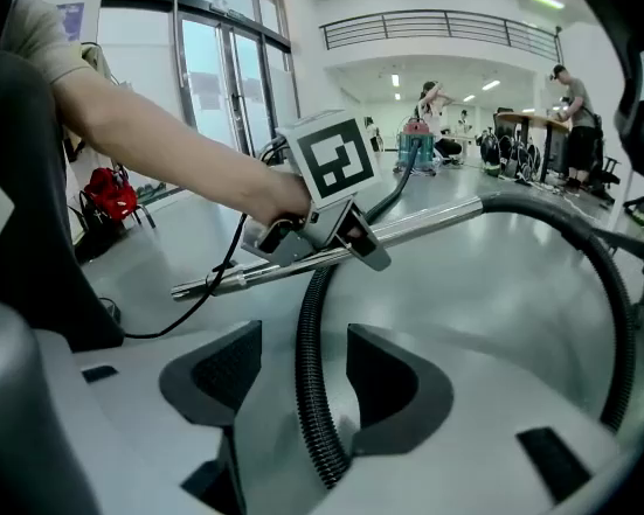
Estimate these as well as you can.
Give the pixel coordinates of a teal vacuum cleaner. Answer: 417,145
Find the distance between the hose @ 311,345 and the camera. Tell me briefly. Answer: That's 0.256m.
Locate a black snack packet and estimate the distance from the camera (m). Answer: This image doesn't seem to have a black snack packet in it.
